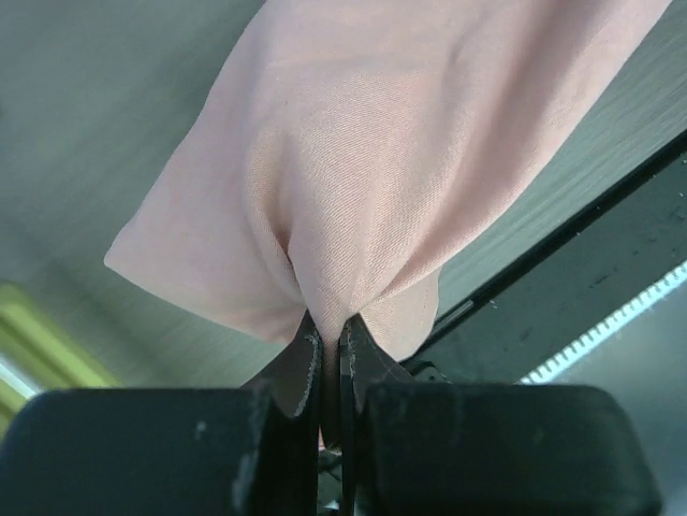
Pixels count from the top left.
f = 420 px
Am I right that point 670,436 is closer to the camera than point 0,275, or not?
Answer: No.
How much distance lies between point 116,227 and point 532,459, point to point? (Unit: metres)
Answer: Roughly 0.377 m.
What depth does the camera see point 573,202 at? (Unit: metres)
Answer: Roughly 0.403 m.
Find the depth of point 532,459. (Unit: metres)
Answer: Roughly 0.030 m.
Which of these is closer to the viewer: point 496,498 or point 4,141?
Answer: Point 496,498.
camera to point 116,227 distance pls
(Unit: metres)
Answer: Roughly 0.345 m.
